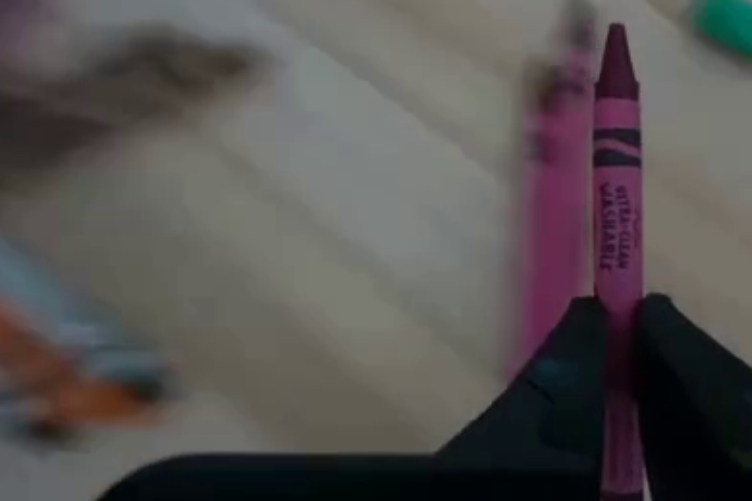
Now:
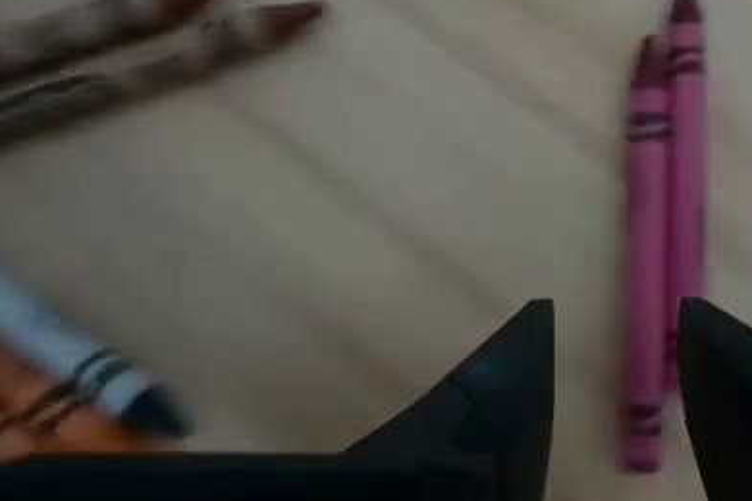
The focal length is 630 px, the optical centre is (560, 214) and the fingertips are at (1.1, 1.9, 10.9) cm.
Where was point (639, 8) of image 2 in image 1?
[536, 29]
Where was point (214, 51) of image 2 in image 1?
[179, 91]
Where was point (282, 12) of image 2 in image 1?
[225, 60]
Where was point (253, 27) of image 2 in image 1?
[204, 73]
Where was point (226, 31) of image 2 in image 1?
[184, 76]
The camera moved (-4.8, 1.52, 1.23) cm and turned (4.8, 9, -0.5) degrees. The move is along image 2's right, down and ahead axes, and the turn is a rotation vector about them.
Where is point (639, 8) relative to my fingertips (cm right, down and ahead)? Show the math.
Same point in image 1: (536, 29)
Lens distortion: small
Corrected for the turn = (536, 29) rotated by (-4.8, -9, 0.5) degrees = (438, 82)
Shift in x = 438 - 639 = -201 px
Pixels from centre = 438 - 560 = -122 px
Depth = (focal length * move right - pixels from centre * move ahead) / shift = (630 * (-4.8) - (-122) * 1.23) / (-201) = (-3024 - (-150.06)) / (-201) = -2873.94 / (-201) = 14.3 cm
Right of the camera = (x - centre x) * depth / focal length = (639 - 560) * 14.3 / 630 = 1.8 cm
Down from the camera = (y - centre y) * depth / focal length = (8 - 214) * 14.3 / 630 = -4.7 cm
From the fingertips = (right, down, depth) - fingertips = (1.8, -4.7, 14.3) - (1.1, 1.9, 10.9) = (0.7, -6.6, 3.4) cm
Is that point where the fingertips would close? no
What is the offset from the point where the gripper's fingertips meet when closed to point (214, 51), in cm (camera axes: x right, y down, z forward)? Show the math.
Same point in image 1: (179, 91)
Lens distortion: small
Corrected for the turn = (179, 91) rotated by (-4.8, -9, 0.5) degrees = (36, 130)
Shift in x = 36 - 214 = -178 px
Pixels from centre = 36 - 560 = -524 px
Depth = (focal length * move right - pixels from centre * move ahead) / shift = (630 * (-4.8) - (-524) * 1.23) / (-178) = (-3024 - (-644.52)) / (-178) = -2379.48 / (-178) = 13.4 cm
Right of the camera = (x - centre x) * depth / focal length = (214 - 560) * 13.4 / 630 = -7.4 cm
Down from the camera = (y - centre y) * depth / focal length = (51 - 214) * 13.4 / 630 = -3.5 cm
From the fingertips = (right, down, depth) - fingertips = (-7.4, -3.5, 13.4) - (1.1, 1.9, 10.9) = (-8.5, -5.4, 2.5) cm
Is that point where the fingertips would close? no
